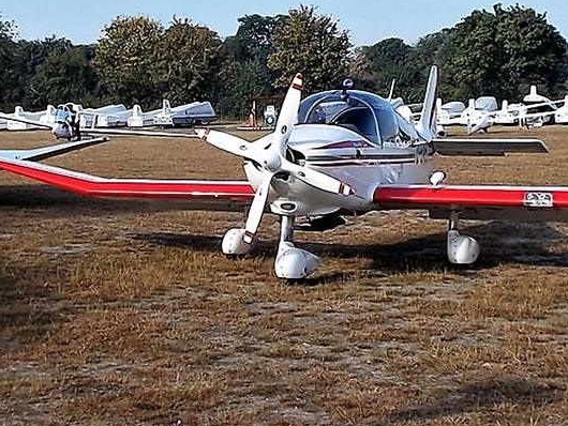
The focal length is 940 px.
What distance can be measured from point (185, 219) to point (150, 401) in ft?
27.2

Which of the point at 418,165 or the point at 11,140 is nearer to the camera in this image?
the point at 418,165

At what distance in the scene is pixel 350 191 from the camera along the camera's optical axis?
29.5ft

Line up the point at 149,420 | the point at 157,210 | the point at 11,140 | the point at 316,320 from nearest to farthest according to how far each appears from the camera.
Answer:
the point at 149,420 < the point at 316,320 < the point at 157,210 < the point at 11,140

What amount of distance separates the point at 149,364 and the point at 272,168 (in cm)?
286

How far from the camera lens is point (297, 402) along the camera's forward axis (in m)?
5.45

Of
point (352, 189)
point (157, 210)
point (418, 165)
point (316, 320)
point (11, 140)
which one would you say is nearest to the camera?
point (316, 320)

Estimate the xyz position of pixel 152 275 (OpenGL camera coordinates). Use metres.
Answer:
(-1.28, -0.61, -9.16)

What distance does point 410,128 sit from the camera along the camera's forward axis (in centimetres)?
1073

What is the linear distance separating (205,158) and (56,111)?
34900 millimetres

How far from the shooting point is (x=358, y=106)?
984cm

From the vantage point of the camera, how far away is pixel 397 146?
10.1 meters

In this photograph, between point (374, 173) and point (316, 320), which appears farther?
point (374, 173)

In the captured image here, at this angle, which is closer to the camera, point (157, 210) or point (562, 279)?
point (562, 279)

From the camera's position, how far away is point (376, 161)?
31.5 feet

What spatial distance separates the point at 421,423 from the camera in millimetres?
5069

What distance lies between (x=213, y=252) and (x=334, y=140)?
226cm

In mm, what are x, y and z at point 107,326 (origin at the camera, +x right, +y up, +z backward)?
(-1340, -865, -7137)

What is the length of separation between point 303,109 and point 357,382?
4.35 metres

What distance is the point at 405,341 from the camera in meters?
6.82

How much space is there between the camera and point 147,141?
4245 centimetres

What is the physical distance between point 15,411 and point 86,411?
40 centimetres

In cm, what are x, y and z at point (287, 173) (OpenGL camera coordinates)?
(3, 36, -867)
